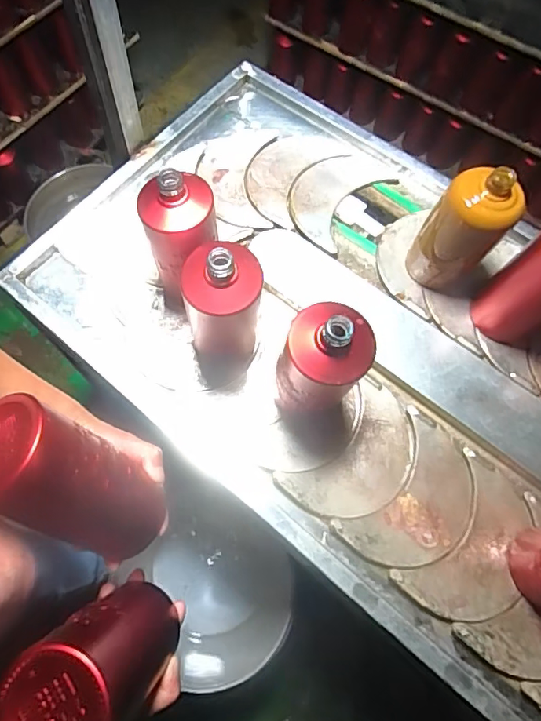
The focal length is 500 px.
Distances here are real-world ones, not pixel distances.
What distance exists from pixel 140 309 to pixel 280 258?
20.6 cm

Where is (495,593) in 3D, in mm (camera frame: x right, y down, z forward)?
(231, 238, 578)

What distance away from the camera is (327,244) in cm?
69.4

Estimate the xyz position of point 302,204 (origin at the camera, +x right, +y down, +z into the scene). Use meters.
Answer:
(0.045, -0.231, 0.715)

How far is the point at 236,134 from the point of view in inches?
29.76

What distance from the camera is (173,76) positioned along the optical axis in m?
1.620

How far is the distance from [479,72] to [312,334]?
1062 mm

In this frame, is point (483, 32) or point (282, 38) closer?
point (483, 32)

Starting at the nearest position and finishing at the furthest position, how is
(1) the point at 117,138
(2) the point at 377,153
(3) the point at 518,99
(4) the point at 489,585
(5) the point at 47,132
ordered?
(4) the point at 489,585 < (1) the point at 117,138 < (2) the point at 377,153 < (3) the point at 518,99 < (5) the point at 47,132

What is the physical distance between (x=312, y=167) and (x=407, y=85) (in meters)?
0.799

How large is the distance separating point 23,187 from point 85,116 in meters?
0.268

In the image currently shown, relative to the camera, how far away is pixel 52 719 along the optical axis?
1.100ft

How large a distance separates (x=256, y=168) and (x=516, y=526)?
0.566m

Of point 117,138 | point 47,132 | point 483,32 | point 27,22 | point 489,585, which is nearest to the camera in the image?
point 489,585

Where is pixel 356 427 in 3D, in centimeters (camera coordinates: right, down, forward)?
(10.0, 7.6, 62.4)

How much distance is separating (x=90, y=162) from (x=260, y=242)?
0.852 m

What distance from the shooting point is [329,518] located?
0.577 meters

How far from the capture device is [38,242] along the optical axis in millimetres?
651

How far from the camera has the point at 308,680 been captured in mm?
1111

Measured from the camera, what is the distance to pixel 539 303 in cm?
59.8

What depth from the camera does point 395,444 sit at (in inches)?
24.37

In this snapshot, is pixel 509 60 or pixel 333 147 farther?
pixel 509 60

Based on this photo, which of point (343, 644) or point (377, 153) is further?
point (343, 644)
